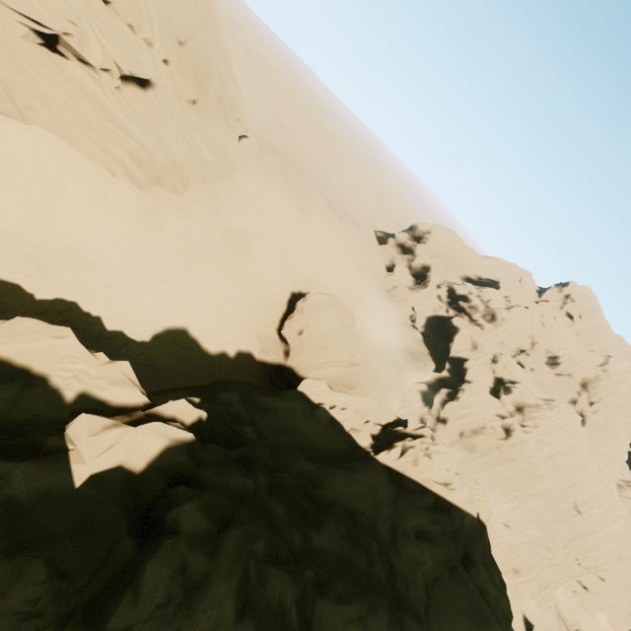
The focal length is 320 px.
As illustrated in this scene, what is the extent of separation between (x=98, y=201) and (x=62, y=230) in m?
2.92

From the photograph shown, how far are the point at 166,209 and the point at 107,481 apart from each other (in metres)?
24.5

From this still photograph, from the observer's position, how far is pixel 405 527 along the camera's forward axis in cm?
1293

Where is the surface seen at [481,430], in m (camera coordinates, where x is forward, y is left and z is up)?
(36.00, -18.96, -13.11)

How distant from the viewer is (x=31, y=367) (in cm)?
638

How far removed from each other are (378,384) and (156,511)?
3459 centimetres

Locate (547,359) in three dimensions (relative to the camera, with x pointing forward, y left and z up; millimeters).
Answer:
(54500, -40109, -7579)

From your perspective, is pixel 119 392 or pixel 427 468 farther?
pixel 427 468

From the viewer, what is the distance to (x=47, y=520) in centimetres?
426

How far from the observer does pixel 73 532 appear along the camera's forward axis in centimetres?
447

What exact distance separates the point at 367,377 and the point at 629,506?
47737mm

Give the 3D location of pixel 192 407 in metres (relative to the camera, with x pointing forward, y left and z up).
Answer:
(8.14, 3.17, -2.38)

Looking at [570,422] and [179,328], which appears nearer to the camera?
[179,328]

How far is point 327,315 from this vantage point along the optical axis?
29.2 meters

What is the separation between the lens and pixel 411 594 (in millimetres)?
10789

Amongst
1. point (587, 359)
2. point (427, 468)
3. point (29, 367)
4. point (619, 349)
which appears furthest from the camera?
point (619, 349)

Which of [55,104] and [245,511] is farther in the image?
[55,104]

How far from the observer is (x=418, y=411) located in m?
38.4

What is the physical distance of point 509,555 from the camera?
35.5 m

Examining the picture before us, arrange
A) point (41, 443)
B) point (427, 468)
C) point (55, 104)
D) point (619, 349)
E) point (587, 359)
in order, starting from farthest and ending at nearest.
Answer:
point (619, 349) > point (587, 359) > point (55, 104) > point (427, 468) > point (41, 443)

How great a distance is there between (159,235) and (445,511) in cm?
2527

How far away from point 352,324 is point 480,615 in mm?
22202

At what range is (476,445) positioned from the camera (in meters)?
34.0
